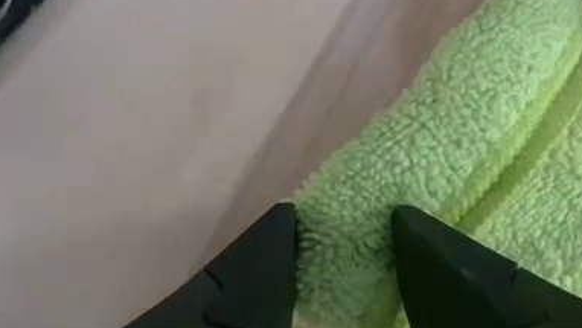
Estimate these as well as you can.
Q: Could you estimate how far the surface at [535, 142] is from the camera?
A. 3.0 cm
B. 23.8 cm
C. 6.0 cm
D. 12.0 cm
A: D. 12.0 cm
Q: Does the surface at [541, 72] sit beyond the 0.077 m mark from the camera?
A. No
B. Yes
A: B. Yes
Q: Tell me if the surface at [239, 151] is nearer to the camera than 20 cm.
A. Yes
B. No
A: A. Yes
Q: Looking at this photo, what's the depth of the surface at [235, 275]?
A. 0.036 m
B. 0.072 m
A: B. 0.072 m
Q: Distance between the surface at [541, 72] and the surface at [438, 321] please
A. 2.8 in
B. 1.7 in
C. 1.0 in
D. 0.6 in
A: A. 2.8 in
